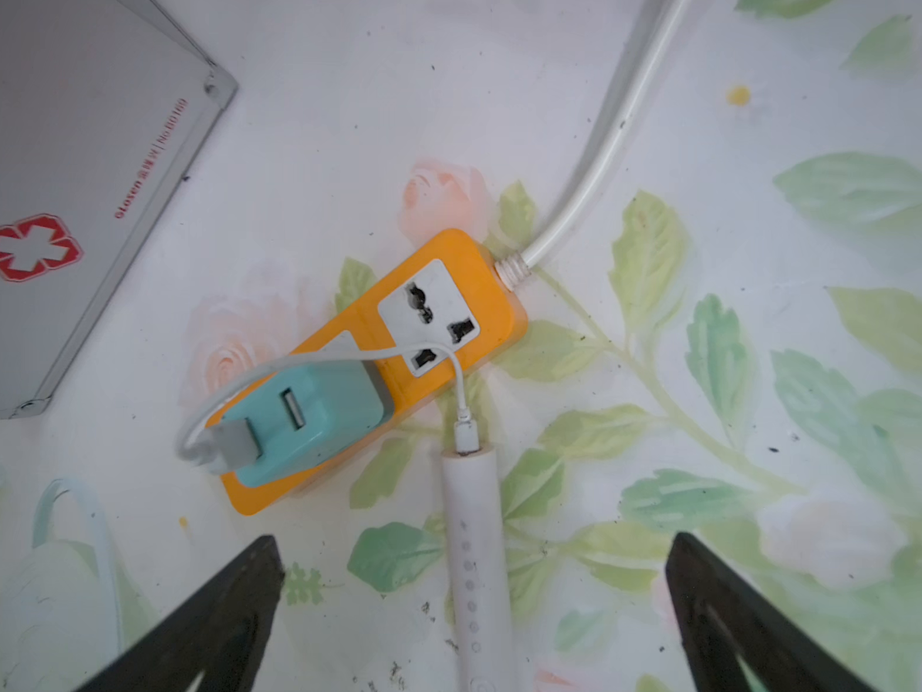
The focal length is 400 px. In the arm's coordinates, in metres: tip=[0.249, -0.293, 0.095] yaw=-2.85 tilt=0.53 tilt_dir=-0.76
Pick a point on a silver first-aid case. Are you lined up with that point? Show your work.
Silver first-aid case: at (77, 98)
Going straight down, the gripper lands at: (534, 452)
Error right in the picture ≈ -0.197 m
Error up in the picture ≈ 0.150 m
Picture right, in the arm's axes = (cos(yaw), sin(yaw)) = (cos(-2.85), sin(-2.85)) = (-0.958, -0.287)
Picture up, in the arm's axes = (-sin(yaw), cos(yaw)) = (0.287, -0.958)
Move = error right × picture right + error up × picture up = -0.197 × (-0.958, -0.287) + 0.150 × (0.287, -0.958) = (0.232, -0.087) m
Goal = tip + move = (0.249, -0.293) + (0.232, -0.087) = (0.481, -0.380) m
Length of the move = √(0.232² + (-0.087)²) = 0.248 m
Lined up (within 0.02 m)? 0.248 ≥ 0.02, so no
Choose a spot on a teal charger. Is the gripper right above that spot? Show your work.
Teal charger: at (320, 404)
Going straight down, the gripper lands at: (534, 452)
Error right in the picture ≈ -0.057 m
Error up in the picture ≈ 0.031 m
Picture right, in the arm's axes = (cos(yaw), sin(yaw)) = (cos(-2.85), sin(-2.85)) = (-0.958, -0.287)
Picture up, in the arm's axes = (-sin(yaw), cos(yaw)) = (0.287, -0.958)
Move = error right × picture right + error up × picture up = -0.057 × (-0.958, -0.287) + 0.031 × (0.287, -0.958) = (0.064, -0.013) m
Goal = tip + move = (0.249, -0.293) + (0.064, -0.013) = (0.313, -0.306) m
Length of the move = √(0.064² + (-0.013)²) = 0.065 m
Lined up (within 0.02 m)? 0.065 ≥ 0.02, so no
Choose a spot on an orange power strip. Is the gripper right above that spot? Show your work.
Orange power strip: at (465, 257)
Going straight down, the gripper lands at: (534, 452)
Error right in the picture ≈ -0.022 m
Error up in the picture ≈ 0.079 m
Picture right, in the arm's axes = (cos(yaw), sin(yaw)) = (cos(-2.85), sin(-2.85)) = (-0.958, -0.287)
Picture up, in the arm's axes = (-sin(yaw), cos(yaw)) = (0.287, -0.958)
Move = error right × picture right + error up × picture up = -0.022 × (-0.958, -0.287) + 0.079 × (0.287, -0.958) = (0.044, -0.069) m
Goal = tip + move = (0.249, -0.293) + (0.044, -0.069) = (0.293, -0.362) m
Length of the move = √(0.044² + (-0.069)²) = 0.082 m
Lined up (within 0.02 m)? 0.082 ≥ 0.02, so no
